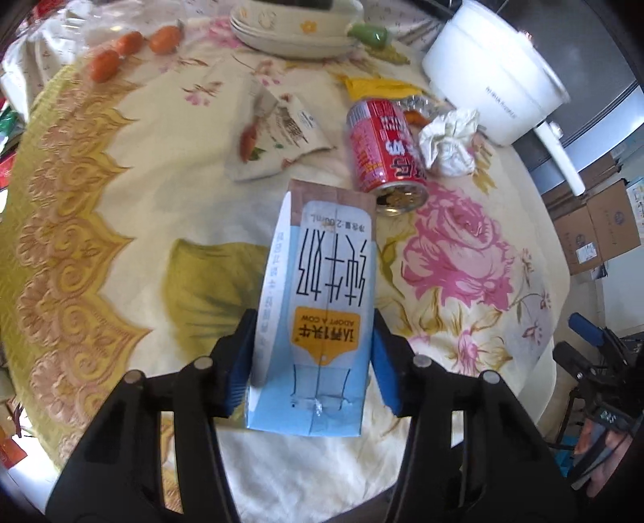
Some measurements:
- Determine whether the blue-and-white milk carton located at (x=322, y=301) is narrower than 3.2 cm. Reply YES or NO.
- NO.
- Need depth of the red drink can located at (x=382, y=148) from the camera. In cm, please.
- ~14.8 cm.
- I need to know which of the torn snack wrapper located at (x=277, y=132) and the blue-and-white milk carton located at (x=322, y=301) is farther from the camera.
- The torn snack wrapper.
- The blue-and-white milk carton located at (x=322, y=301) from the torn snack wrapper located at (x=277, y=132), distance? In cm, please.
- ~13.7 cm.
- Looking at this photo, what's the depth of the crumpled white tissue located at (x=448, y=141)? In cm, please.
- ~15.8 cm.
